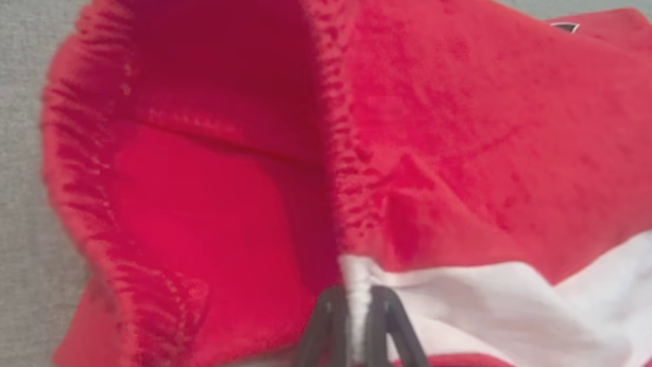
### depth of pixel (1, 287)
I'd say 118 mm.

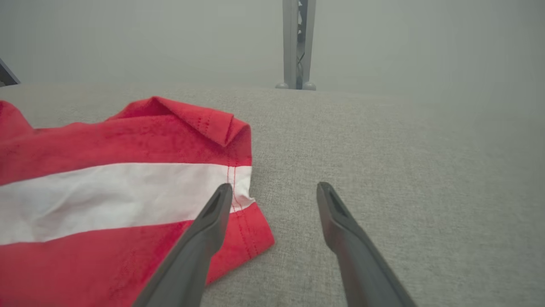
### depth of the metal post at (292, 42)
I'd say 520 mm.

